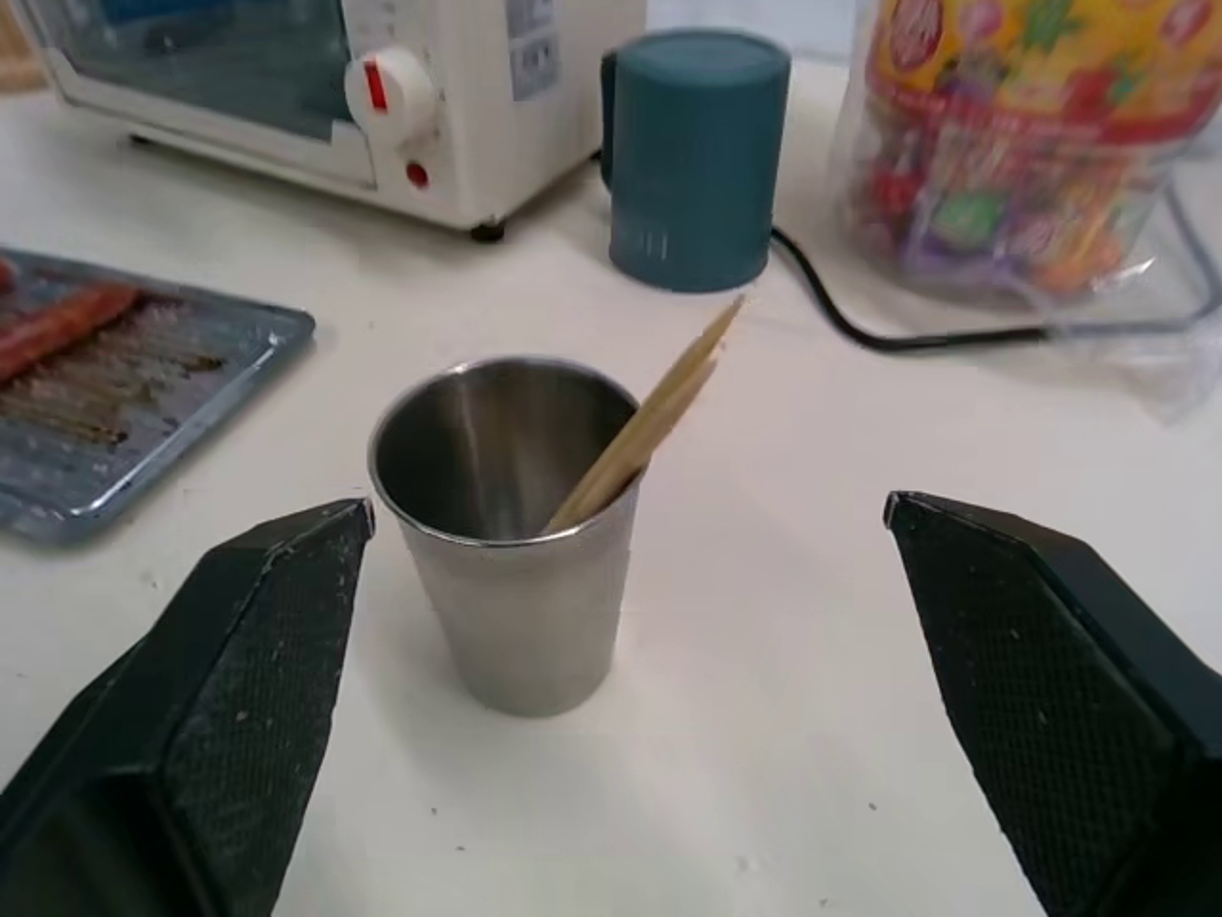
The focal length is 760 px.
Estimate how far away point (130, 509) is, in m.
0.280
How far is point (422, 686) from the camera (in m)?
0.225
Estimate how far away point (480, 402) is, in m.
0.199
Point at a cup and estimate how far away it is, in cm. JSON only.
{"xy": [512, 556], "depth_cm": 16.2}
